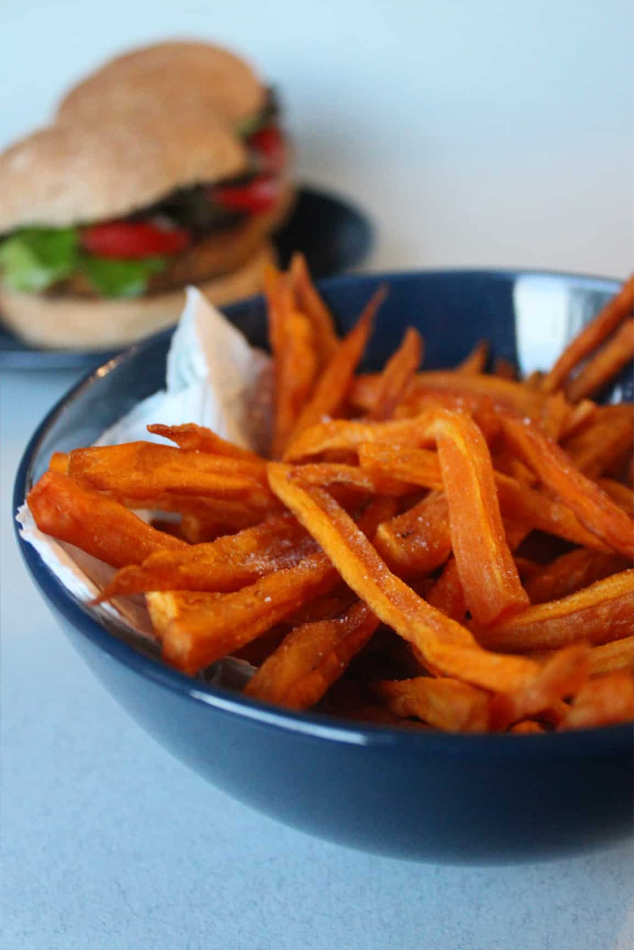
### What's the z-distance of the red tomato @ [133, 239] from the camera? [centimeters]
~62 cm

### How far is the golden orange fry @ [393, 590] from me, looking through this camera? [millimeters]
~366 mm

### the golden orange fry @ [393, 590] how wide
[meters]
~0.01 m

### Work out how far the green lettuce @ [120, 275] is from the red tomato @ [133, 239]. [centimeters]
~2 cm

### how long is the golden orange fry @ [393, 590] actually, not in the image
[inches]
~3 in

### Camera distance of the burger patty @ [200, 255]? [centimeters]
~64 cm

